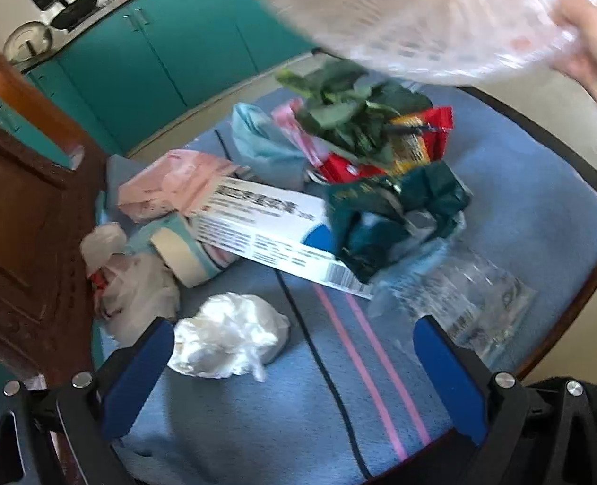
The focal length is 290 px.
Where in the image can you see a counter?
(83, 23)

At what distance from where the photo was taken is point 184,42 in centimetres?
109.4

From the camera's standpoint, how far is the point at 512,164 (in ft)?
0.616

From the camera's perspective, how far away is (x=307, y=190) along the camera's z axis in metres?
0.238

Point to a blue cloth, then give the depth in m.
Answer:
(257, 429), 0.148 m

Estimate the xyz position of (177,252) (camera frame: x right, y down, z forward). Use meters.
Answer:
(-0.086, 0.007, 0.194)

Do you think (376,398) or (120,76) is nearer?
(376,398)

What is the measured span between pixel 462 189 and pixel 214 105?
1.549 meters

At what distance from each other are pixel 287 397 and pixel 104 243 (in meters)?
0.159

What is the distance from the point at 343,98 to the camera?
16.2 centimetres

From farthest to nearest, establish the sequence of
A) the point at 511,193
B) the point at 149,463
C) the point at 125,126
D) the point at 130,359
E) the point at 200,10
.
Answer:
the point at 125,126 > the point at 200,10 > the point at 511,193 > the point at 149,463 > the point at 130,359

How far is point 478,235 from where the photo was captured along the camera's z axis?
0.171m

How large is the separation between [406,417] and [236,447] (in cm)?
10.2

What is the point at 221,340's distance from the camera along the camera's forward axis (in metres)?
0.146

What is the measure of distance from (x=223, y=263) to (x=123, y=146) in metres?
1.515

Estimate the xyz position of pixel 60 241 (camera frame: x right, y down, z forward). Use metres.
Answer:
(-0.184, 0.000, 0.170)

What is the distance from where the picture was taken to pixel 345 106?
13.9cm

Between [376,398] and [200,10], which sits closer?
[376,398]

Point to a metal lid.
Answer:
(28, 39)

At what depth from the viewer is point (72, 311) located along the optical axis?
14.6 centimetres
